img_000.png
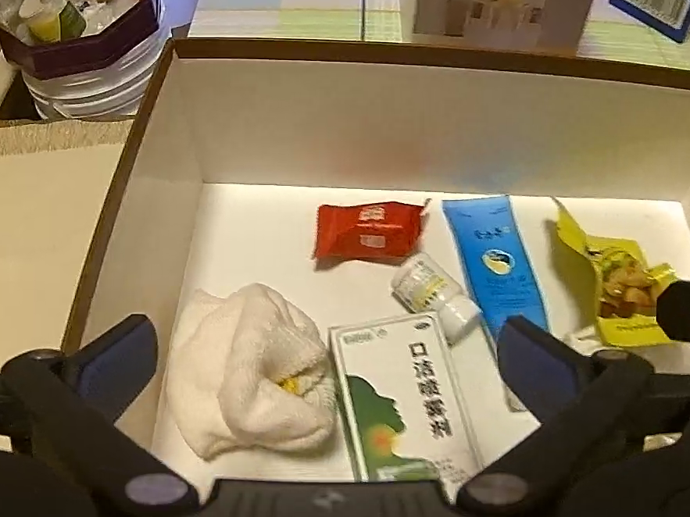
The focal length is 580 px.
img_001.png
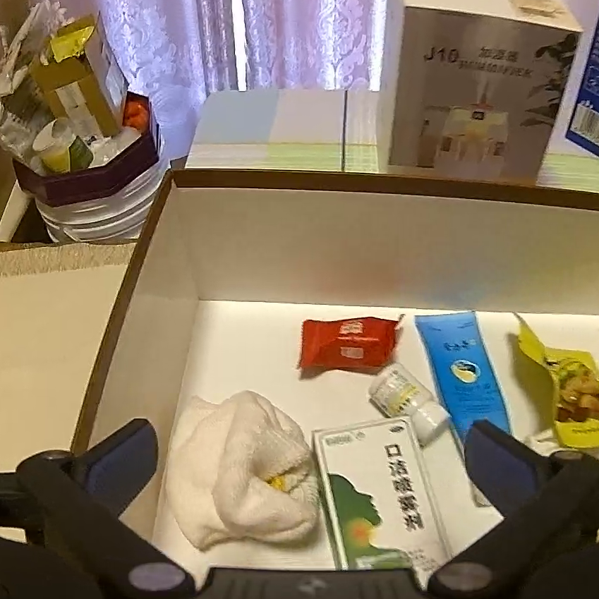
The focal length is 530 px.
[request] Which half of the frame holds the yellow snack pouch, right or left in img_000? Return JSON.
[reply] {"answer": "right"}
